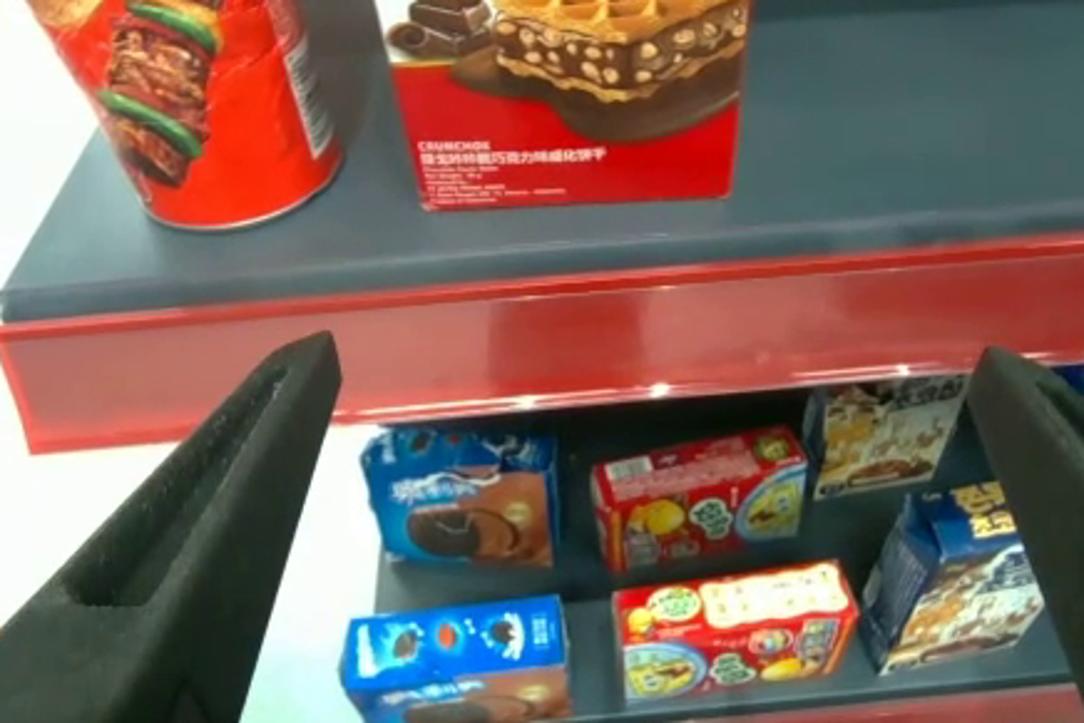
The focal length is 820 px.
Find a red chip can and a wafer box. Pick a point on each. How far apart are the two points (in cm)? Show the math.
Red chip can: pixel (192, 83), depth ~ 21.9 cm
Wafer box: pixel (568, 70), depth ~ 21.5 cm
Difference in the image plane ~ 10.2 cm
Depth difference = 21.9 - 21.5 = 0.4 cm
Straight-line distance = sqrt(difference in the image plane**2 + depth difference**2) = sqrt(10.2**2 + 0.4**2) = 10.2 cm
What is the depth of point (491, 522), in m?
0.585
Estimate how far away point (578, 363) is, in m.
0.240
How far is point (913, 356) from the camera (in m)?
0.245
